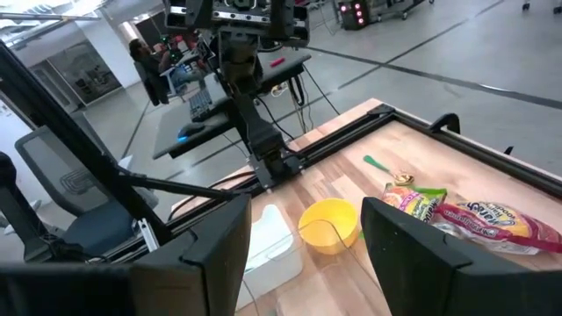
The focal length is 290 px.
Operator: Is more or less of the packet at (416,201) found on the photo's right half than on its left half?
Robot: more
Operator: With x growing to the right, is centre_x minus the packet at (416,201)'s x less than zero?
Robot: yes
